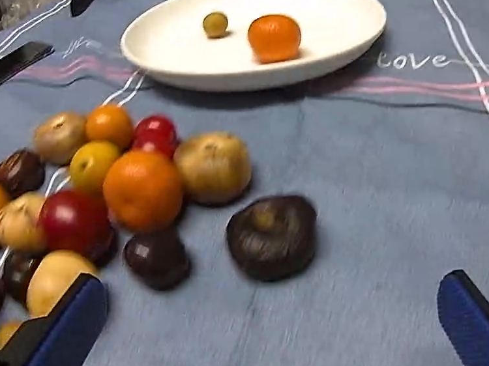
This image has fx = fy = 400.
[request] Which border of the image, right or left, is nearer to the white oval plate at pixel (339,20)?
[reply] right
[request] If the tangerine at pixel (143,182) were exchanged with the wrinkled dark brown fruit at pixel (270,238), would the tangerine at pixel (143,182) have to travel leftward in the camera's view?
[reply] no
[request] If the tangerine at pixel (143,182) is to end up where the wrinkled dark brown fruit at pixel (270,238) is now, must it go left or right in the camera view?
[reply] right
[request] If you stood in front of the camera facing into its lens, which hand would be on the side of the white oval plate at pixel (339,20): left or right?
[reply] left
